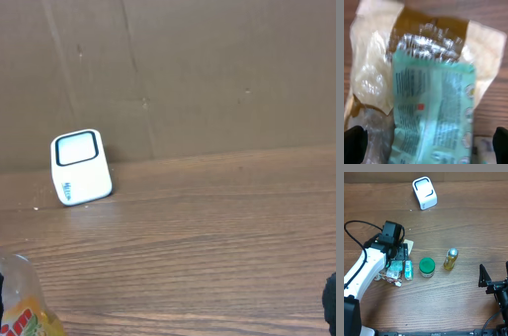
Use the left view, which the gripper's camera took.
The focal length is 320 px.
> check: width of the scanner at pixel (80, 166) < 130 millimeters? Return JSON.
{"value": true}
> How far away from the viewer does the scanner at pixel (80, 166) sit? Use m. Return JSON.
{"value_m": 0.526}
